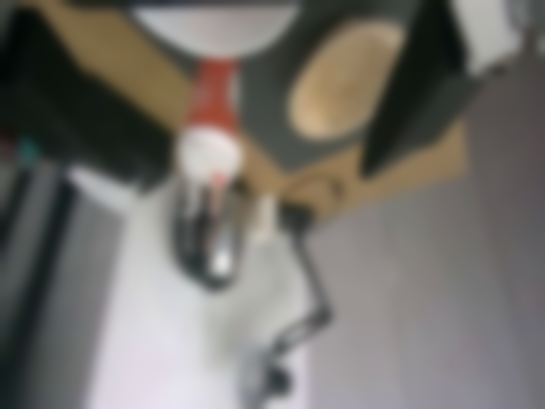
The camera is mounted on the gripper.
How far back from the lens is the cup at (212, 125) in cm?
Roughly 35.8 cm
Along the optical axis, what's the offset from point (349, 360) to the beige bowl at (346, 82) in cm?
Roughly -61.5 cm
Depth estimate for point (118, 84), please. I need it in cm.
Roughly 55.6 cm
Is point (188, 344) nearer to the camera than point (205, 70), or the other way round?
Point (205, 70)
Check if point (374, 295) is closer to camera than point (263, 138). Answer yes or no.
No
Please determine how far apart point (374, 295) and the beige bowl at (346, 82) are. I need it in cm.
Roughly 84.4 cm
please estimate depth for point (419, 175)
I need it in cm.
Roughly 74.0 cm
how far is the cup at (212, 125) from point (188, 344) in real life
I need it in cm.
Roughly 54.2 cm
